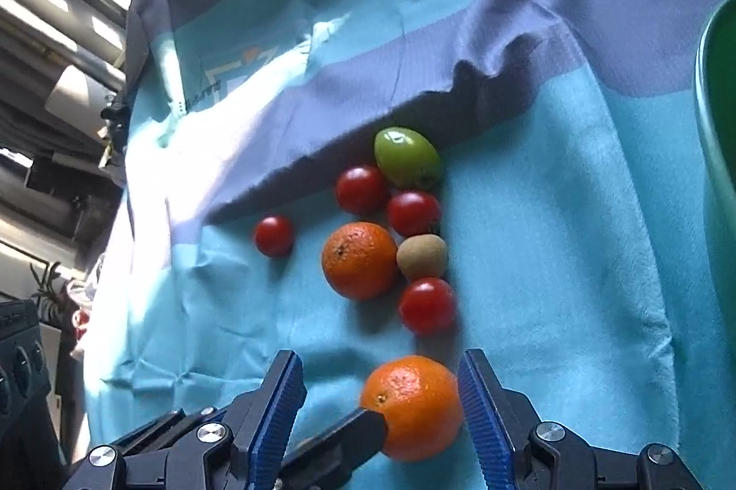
What width must the gripper clear to close on the green fruit at x=407, y=157? Report lengths in meters. 0.044 m.
Determine whether the small orange at x=413, y=390 or the green fruit at x=407, y=157 is closer to the camera. The small orange.
